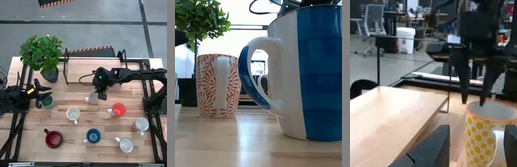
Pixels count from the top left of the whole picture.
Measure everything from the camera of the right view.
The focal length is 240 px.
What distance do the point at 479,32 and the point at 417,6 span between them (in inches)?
186.93

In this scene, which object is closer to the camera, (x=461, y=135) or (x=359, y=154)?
(x=359, y=154)

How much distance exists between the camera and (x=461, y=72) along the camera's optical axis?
391 mm

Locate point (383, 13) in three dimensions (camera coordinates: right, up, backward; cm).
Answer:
(-92.7, 130.9, -462.4)

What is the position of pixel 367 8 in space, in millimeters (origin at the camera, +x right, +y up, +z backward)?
(-1167, 1350, -4474)

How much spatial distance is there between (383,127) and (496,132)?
20.6cm

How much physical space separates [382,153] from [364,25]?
179.21 inches

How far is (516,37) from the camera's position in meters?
0.616

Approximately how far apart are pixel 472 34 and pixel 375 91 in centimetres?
36.1

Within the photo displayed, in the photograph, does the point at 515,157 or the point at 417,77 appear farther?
the point at 417,77

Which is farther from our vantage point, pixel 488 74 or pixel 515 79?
pixel 515 79

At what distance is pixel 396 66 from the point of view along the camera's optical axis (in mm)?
4017

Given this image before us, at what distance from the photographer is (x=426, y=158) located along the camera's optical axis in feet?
0.234

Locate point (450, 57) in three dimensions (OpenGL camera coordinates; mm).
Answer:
(30, 43, -394)

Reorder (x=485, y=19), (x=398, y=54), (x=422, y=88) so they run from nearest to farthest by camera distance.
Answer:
(x=485, y=19) < (x=422, y=88) < (x=398, y=54)

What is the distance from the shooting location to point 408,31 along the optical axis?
4827mm

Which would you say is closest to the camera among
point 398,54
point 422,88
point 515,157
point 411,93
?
point 515,157

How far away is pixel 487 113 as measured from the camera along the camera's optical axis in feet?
1.284

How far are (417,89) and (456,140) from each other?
1.127 feet

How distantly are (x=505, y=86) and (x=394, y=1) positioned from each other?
14.892ft

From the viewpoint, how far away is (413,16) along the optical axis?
4.912 meters

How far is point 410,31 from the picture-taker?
482.6cm

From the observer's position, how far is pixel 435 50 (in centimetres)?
40.2
